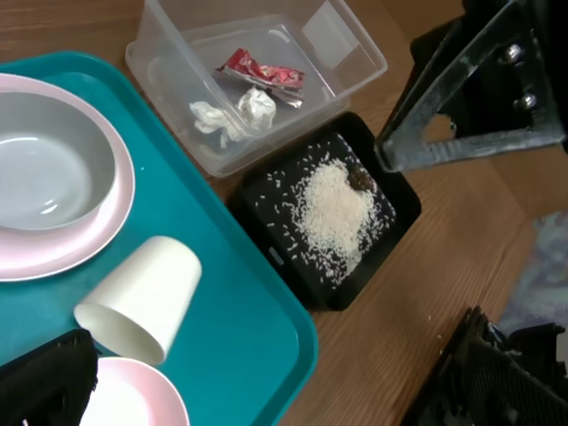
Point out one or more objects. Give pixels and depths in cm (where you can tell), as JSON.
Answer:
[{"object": "cup", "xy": [144, 295], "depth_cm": 27.4}, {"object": "clear tub", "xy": [353, 47]}, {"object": "red wrapper", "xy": [260, 71], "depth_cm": 50.4}]

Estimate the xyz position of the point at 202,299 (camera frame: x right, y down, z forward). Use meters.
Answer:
(-0.079, 0.085, 0.373)

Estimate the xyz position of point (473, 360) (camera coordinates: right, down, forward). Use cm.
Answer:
(4.5, 3.5, 9.1)

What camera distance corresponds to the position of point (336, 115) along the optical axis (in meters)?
0.59

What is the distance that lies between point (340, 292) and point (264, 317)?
0.11 meters

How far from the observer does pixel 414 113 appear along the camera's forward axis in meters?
0.16

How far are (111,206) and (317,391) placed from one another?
0.28 m

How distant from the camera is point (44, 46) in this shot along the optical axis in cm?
38.6

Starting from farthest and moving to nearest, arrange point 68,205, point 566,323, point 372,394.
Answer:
1. point 566,323
2. point 372,394
3. point 68,205

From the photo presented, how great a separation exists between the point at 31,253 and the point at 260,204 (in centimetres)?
23.8

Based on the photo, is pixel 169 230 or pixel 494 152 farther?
pixel 169 230

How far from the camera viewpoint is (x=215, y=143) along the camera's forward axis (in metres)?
0.43

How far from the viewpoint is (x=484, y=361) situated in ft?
0.28

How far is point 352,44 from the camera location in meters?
0.57

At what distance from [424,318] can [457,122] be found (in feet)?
1.36

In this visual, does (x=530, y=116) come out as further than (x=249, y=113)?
No

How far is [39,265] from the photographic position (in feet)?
0.98

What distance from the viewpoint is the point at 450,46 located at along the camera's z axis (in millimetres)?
167
